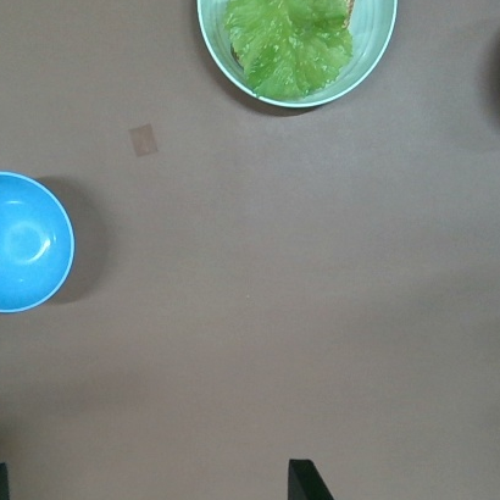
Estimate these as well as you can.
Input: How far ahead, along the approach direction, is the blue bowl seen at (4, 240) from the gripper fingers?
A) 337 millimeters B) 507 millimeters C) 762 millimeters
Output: A)
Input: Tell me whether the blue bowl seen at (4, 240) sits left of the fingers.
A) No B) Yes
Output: B)
